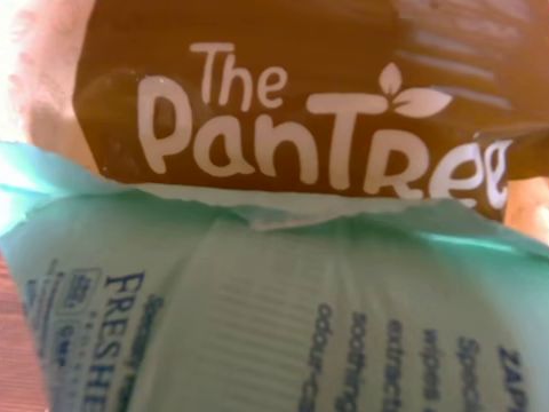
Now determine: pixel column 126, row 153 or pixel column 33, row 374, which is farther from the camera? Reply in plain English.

Pixel column 33, row 374, I'd say.

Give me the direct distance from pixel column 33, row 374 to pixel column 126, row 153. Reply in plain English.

My estimate is 13.9 centimetres.

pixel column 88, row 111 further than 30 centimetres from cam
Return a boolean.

false

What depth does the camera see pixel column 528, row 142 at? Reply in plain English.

Close to 15.2 centimetres.

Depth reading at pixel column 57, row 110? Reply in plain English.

16.0 centimetres.

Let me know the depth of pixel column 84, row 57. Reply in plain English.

15.4 centimetres, roughly.

